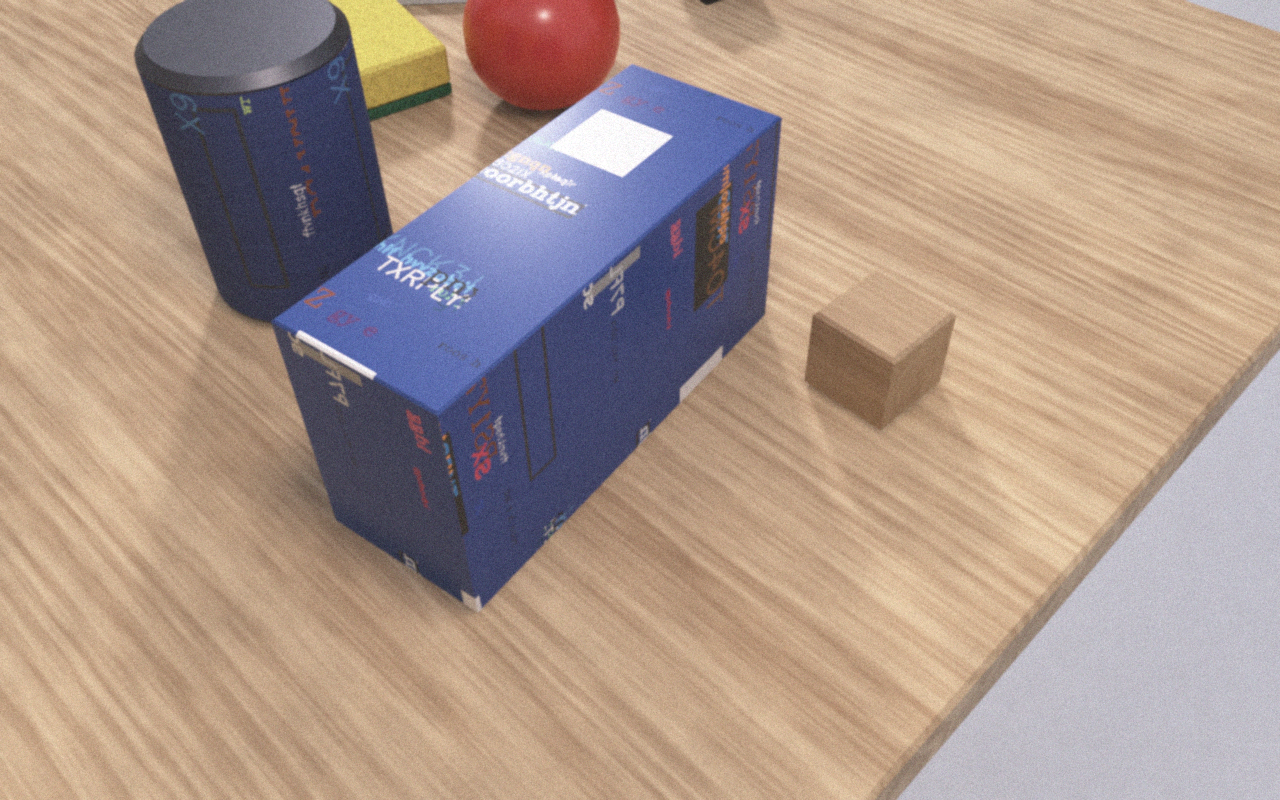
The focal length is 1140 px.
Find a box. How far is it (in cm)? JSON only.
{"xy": [535, 326], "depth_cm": 31.6}
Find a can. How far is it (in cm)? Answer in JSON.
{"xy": [267, 143], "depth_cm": 39.2}
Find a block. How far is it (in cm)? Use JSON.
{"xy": [878, 348], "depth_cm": 38.8}
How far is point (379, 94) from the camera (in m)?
0.551
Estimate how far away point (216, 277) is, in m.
0.449
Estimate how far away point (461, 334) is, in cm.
31.4
